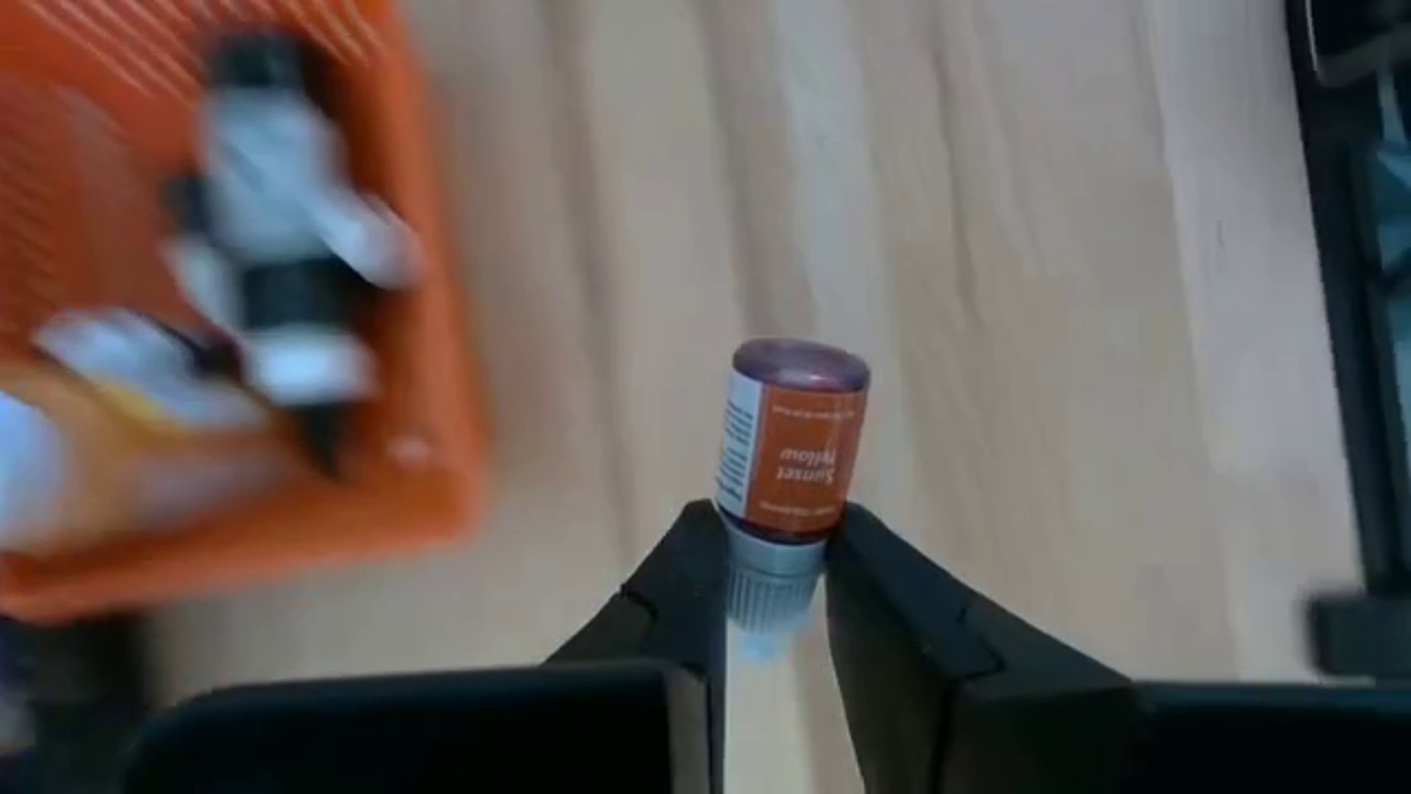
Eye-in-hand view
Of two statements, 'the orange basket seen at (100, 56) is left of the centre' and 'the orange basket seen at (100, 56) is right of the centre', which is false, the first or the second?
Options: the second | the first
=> the second
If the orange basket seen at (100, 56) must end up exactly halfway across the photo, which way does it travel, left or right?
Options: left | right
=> right
